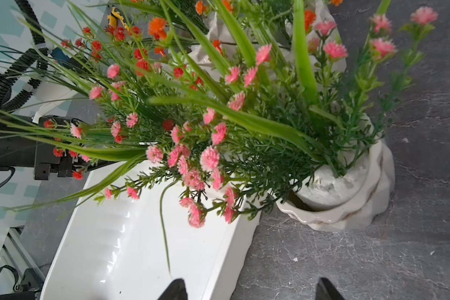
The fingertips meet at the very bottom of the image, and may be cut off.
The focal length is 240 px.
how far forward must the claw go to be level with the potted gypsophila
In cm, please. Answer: approximately 4.3 cm
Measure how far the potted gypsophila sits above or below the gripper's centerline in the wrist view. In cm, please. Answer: 5.3 cm up
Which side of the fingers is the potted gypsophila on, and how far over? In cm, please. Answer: 0.3 cm left
